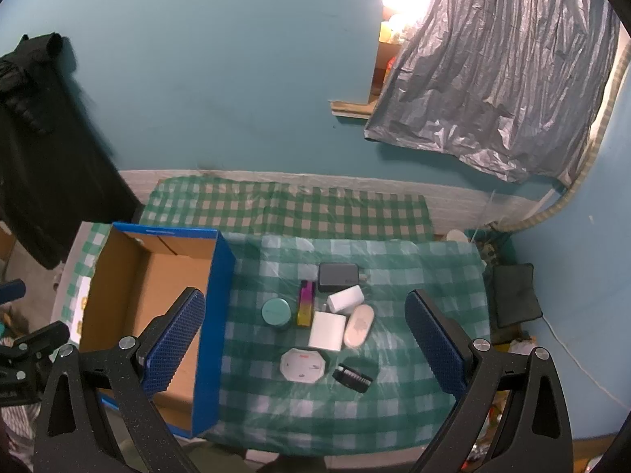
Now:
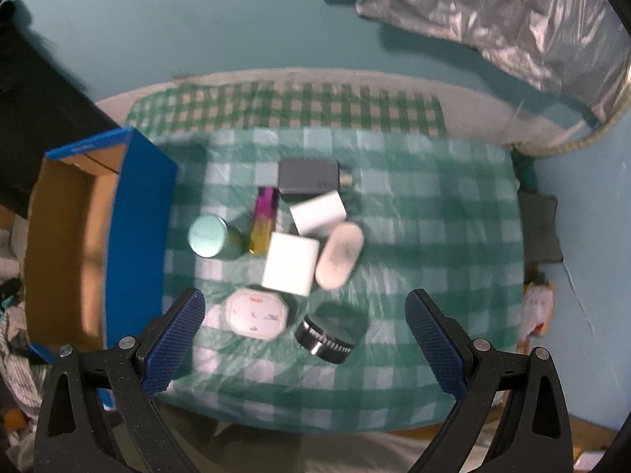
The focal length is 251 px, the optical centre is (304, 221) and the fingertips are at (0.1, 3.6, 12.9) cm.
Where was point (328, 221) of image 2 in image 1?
[352, 304]
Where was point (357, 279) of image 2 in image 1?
[369, 341]
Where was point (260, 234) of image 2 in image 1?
[304, 313]
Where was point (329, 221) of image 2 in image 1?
[352, 304]
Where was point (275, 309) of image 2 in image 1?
[317, 361]
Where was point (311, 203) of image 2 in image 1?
[342, 293]
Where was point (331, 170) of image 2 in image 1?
[353, 270]
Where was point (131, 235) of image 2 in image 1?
[214, 308]
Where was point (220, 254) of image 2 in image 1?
[285, 325]
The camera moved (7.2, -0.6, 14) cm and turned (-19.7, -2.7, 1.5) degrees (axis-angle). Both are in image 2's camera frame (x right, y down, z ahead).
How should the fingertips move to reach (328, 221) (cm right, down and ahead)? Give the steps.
Match in image 1: (352, 304)
Lens distortion: too large to triangulate
Estimated depth ≈ 24.3 cm
Right of the camera = (x − centre x) × depth / focal length = (328 − 304) × 24.3 / 251 = 2.3 cm
Down from the camera = (y − centre y) × depth / focal length = (221 − 221) × 24.3 / 251 = 0.0 cm
From the fingertips = (right, down, depth) − fingertips = (2.3, 0.0, 24.3) − (0.1, 3.6, 12.9) = (2.2, -3.6, 11.4) cm
Between the fingers? no
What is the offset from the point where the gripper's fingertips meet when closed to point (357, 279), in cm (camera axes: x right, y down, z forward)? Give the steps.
Match in image 1: (369, 341)
Lens distortion: too large to triangulate
Estimated depth ≈ 27.1 cm
Right of the camera ≈ 5.9 cm
Down from the camera ≈ 6.5 cm
From the fingertips = (right, down, depth) − fingertips = (5.9, 6.5, 27.1) − (0.1, 3.6, 12.9) = (5.8, 2.9, 14.2) cm
Between the fingers? no
